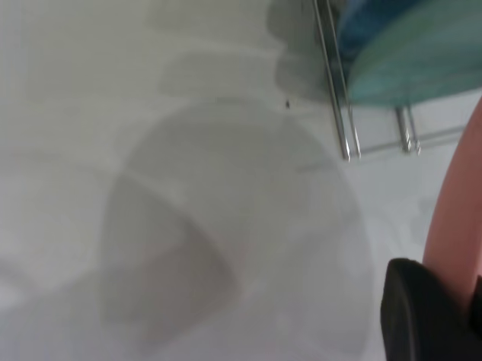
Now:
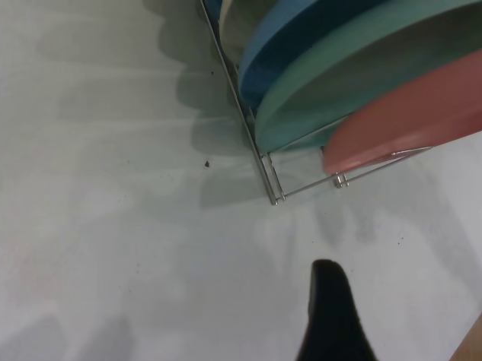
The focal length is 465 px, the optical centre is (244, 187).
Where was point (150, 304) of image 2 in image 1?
[218, 243]
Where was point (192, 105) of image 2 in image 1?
[279, 37]
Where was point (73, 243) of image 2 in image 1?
[151, 165]
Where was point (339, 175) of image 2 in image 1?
[410, 140]
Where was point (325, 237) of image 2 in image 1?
[388, 204]
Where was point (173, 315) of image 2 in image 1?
[239, 258]
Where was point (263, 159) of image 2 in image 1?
[343, 111]
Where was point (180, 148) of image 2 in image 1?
[263, 82]
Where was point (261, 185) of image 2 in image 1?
[335, 138]
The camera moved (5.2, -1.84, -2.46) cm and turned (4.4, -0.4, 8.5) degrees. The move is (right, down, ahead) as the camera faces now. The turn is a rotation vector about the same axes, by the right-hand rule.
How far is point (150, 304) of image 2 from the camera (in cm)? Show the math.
Same point in image 1: (218, 243)
Lens distortion: small
Without the rotation = (218, 243) rotated by (-4.4, 0.4, -8.5) degrees = (232, 283)
Shift in x = 232 - 150 = 82 px
Pixels from centre = 232 - 244 = -12 px
Depth = (focal length * move right - pixels from centre * move ahead) / shift = (465 * 5.2 - (-12) * (-2.46)) / 82 = (2418 - 29.52) / 82 = 2388.48 / 82 = 29.1 cm
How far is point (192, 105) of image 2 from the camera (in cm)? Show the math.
Same point in image 1: (279, 37)
Lens distortion: small
Without the rotation = (279, 37) rotated by (-4.4, 0.4, -8.5) degrees = (262, 72)
Shift in x = 262 - 192 = 70 px
Pixels from centre = 262 - 244 = 18 px
Depth = (focal length * move right - pixels from centre * move ahead) / shift = (465 * 5.2 - 18 * (-2.46)) / 70 = (2418 - (-44.28)) / 70 = 2462.28 / 70 = 35.2 cm
